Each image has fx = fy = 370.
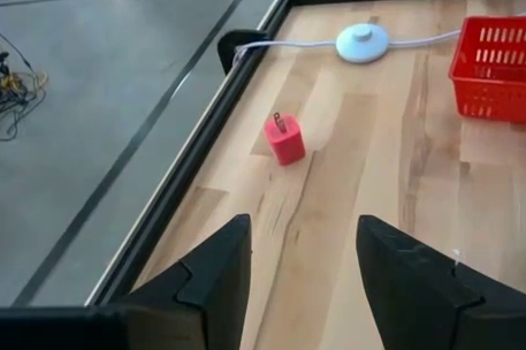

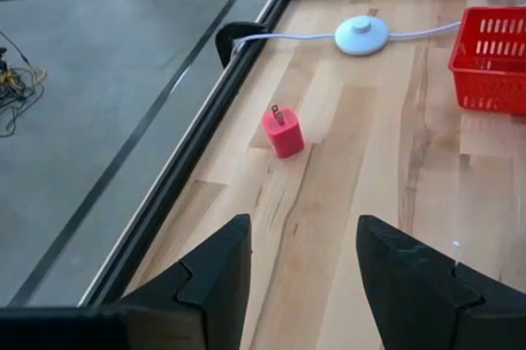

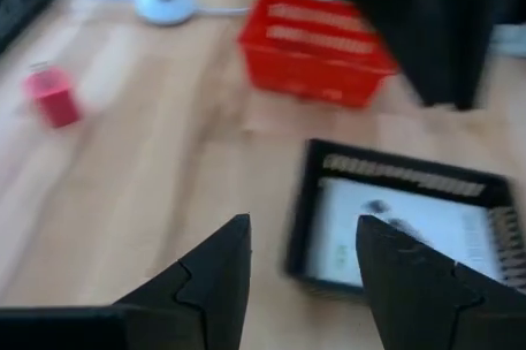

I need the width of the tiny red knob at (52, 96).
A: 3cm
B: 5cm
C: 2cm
A
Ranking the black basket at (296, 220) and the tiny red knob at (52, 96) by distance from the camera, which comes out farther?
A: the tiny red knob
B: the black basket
A
